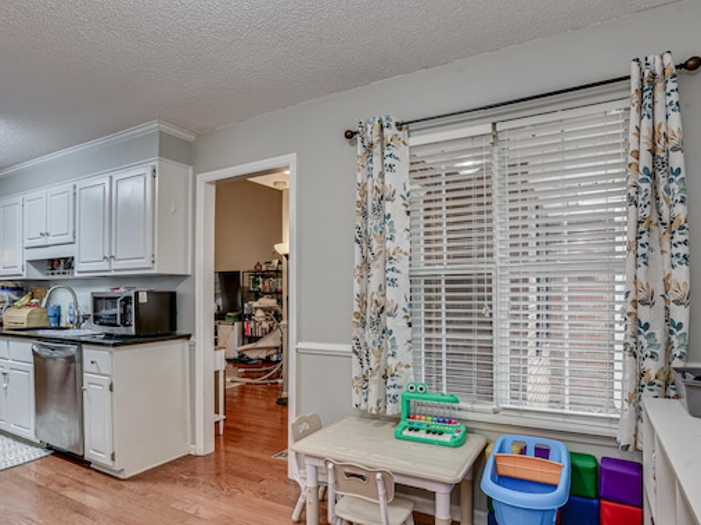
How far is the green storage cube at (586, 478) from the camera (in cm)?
211.5
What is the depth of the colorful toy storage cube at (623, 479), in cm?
202.5
